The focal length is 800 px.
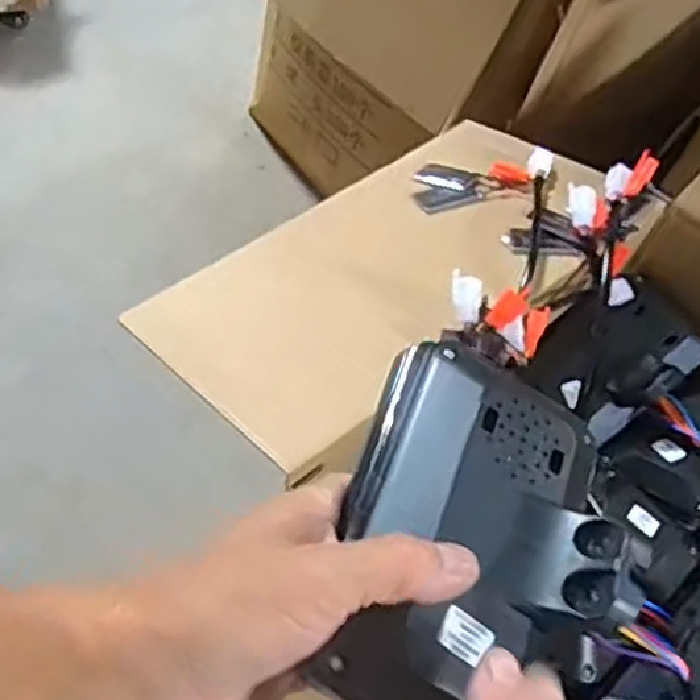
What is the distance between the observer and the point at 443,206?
2.291ft

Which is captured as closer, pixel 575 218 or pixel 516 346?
pixel 516 346

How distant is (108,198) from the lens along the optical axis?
111.6 cm

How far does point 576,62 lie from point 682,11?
104 millimetres

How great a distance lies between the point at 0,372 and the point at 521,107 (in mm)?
656

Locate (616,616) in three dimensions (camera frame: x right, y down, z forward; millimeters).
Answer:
(93, 96, 301)

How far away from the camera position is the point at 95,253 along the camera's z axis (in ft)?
3.441

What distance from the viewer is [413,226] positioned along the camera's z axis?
0.682 m

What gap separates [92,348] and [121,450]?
5.52 inches

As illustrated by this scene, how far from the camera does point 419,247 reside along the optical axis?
0.668m

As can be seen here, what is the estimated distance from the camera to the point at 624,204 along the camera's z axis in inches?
27.36

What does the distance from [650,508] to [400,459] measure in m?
0.366

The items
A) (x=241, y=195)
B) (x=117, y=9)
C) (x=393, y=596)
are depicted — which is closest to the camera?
(x=393, y=596)

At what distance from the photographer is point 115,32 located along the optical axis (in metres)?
1.416

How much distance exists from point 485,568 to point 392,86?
668 mm

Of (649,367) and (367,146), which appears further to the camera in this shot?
(367,146)

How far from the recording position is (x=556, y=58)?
0.815m

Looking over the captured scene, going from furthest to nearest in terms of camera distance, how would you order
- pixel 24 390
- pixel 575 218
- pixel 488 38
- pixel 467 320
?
pixel 24 390 > pixel 488 38 > pixel 575 218 > pixel 467 320

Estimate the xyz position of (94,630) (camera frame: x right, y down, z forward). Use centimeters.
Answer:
(-8.6, 9.4, 25.5)

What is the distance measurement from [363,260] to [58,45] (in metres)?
0.986

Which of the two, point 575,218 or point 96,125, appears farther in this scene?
point 96,125

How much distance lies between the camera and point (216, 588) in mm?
262

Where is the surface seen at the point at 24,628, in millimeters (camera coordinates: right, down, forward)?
(-109, 93, 251)
